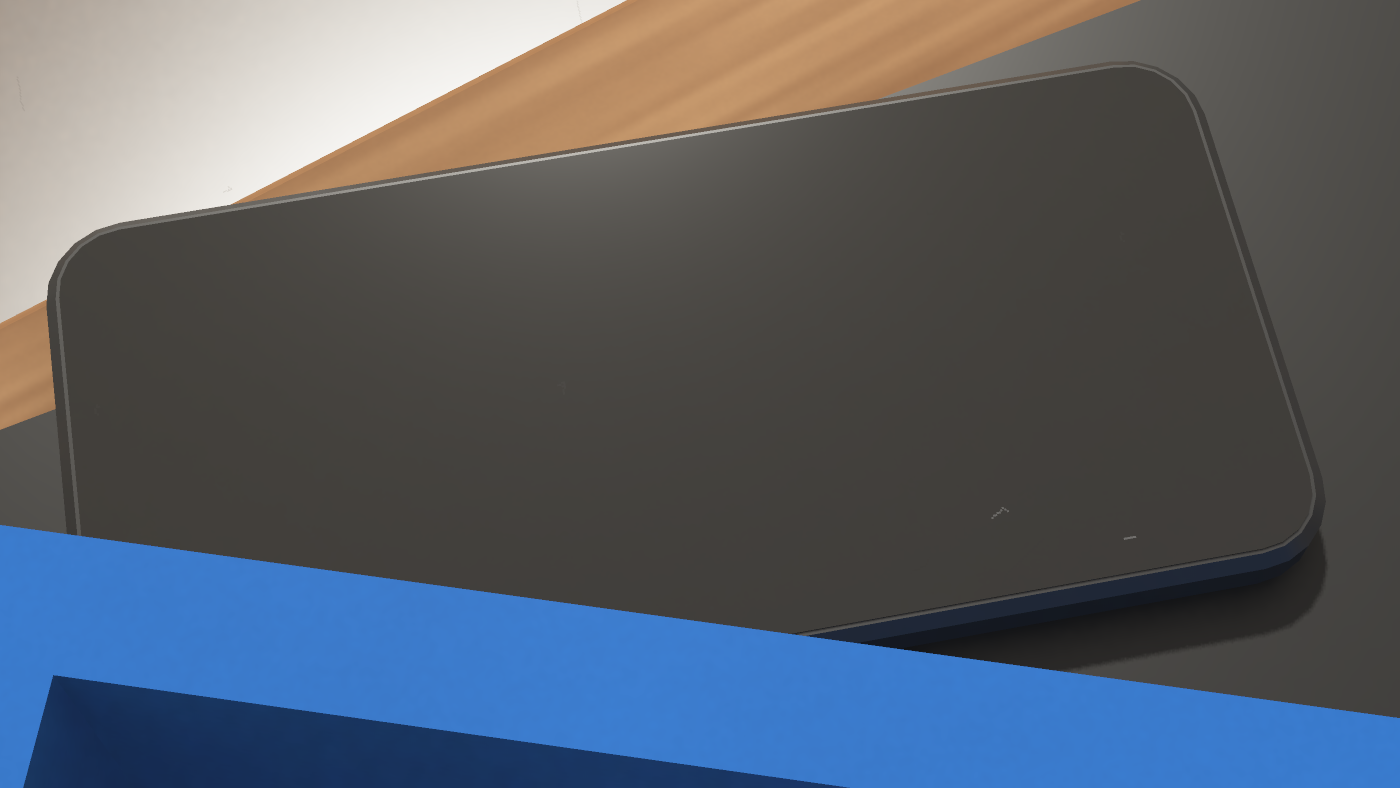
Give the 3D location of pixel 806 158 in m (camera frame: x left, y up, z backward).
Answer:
(-0.014, 0.030, -0.320)

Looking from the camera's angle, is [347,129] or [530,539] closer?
[530,539]

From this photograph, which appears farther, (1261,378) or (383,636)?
(1261,378)

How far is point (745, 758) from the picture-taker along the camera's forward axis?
17.1 cm

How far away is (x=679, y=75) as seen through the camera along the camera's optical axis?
33.8 cm

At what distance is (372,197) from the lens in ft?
1.042

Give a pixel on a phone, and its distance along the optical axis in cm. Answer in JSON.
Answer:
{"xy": [720, 371], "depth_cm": 30.7}

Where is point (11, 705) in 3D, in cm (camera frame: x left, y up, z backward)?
(4.8, -2.2, -17.2)

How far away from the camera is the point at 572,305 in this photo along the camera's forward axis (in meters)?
0.311

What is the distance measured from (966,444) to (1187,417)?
0.091ft

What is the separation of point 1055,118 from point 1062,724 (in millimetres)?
163

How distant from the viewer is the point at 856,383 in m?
0.307

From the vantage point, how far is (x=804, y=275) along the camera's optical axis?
1.027 ft

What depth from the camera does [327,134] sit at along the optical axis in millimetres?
1178

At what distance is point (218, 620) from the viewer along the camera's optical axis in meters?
0.175

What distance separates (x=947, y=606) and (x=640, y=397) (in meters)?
0.046

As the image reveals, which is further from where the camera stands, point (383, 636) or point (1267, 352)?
point (1267, 352)
